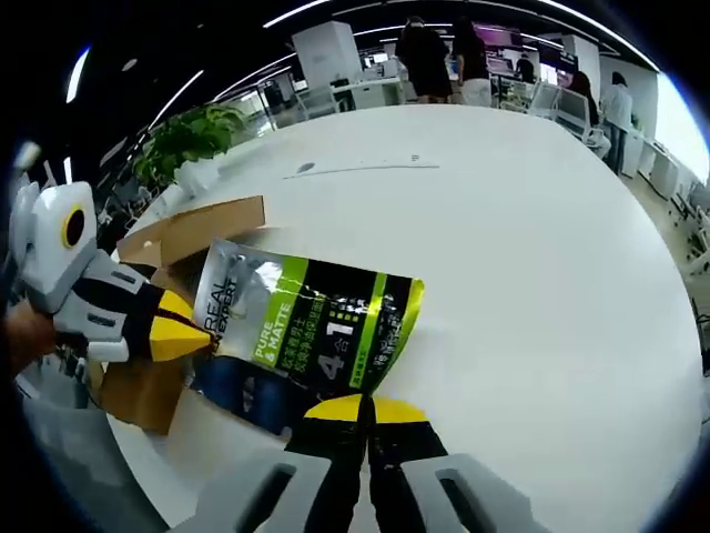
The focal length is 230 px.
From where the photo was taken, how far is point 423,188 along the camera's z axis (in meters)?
0.280

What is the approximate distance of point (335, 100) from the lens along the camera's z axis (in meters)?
2.333

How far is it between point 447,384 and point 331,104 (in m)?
3.340

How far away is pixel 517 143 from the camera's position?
34.3 centimetres

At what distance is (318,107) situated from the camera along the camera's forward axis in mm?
2394

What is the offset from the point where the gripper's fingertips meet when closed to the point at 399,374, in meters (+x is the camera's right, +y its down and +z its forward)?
(0.012, 0.005, 0.022)

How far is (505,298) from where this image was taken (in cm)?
16.4

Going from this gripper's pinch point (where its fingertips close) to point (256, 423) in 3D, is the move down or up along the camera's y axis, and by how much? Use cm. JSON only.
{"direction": "down", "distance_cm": 3.9}

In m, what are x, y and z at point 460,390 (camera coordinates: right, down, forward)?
(0.062, 0.068, 0.133)

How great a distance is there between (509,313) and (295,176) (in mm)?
417

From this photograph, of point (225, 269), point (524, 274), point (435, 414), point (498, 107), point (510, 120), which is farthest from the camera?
point (498, 107)

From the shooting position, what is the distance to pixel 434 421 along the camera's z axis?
0.411 ft

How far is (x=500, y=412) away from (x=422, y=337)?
3.12 inches

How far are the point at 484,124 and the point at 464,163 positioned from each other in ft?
0.960

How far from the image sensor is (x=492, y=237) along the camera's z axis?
0.205 meters

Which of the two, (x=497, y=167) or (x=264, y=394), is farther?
(x=497, y=167)

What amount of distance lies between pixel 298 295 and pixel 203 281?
7.8 centimetres

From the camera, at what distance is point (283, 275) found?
15.1 centimetres

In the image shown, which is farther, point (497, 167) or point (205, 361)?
point (497, 167)

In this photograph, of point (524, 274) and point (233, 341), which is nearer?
point (233, 341)

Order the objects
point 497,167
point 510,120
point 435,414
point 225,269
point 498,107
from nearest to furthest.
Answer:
point 435,414
point 225,269
point 497,167
point 510,120
point 498,107

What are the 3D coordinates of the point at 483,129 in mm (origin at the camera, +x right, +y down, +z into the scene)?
(278, -370, 410)

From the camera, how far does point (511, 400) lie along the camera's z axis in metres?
0.118

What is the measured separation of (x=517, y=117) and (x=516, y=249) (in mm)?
686

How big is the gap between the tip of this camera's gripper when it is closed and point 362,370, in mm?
15

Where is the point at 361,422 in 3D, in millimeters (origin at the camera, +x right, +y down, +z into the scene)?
(-2, 56, 85)

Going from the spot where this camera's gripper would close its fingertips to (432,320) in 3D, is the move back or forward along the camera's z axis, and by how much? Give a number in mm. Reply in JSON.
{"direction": "forward", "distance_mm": 42}
